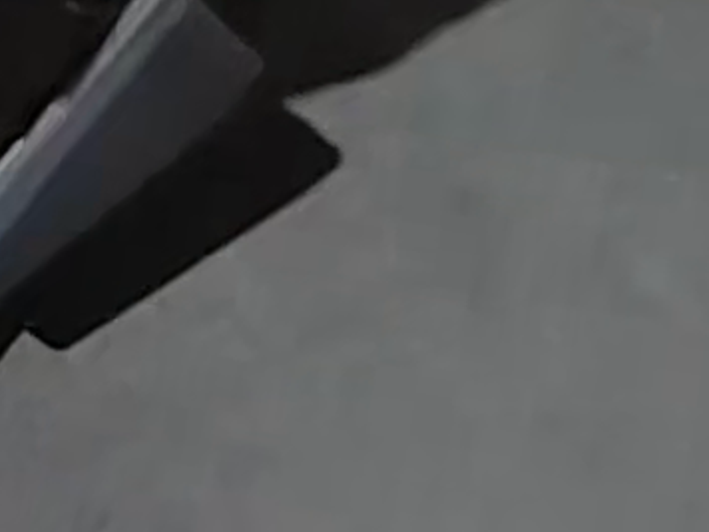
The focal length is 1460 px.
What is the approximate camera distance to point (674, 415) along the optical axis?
291mm

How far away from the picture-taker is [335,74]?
334 mm

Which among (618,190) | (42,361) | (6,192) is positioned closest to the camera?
(6,192)

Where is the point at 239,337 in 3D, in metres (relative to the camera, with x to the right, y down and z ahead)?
(-0.023, 0.014, 0.294)

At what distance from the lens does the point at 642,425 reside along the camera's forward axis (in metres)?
0.29

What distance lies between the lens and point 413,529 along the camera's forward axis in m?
0.28

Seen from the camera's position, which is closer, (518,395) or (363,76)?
(518,395)

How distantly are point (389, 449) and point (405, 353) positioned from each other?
0.02m

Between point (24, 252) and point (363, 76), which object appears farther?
point (363, 76)

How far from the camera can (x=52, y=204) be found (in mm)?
261

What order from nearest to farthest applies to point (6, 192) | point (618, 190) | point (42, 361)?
point (6, 192) → point (42, 361) → point (618, 190)

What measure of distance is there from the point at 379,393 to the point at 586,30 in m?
0.11

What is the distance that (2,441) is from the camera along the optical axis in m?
0.28

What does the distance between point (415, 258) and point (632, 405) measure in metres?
0.05

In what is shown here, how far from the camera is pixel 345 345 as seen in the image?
0.971ft

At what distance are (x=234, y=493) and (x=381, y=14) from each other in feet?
0.41

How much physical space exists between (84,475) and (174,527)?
0.063 ft

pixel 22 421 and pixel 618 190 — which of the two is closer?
pixel 22 421

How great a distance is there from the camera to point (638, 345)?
0.30m

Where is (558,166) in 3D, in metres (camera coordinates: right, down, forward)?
(0.045, -0.022, 0.325)

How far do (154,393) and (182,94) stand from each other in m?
0.06

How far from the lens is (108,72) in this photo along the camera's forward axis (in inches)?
10.15

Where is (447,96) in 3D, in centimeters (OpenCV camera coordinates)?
(2.1, -3.9, 33.2)
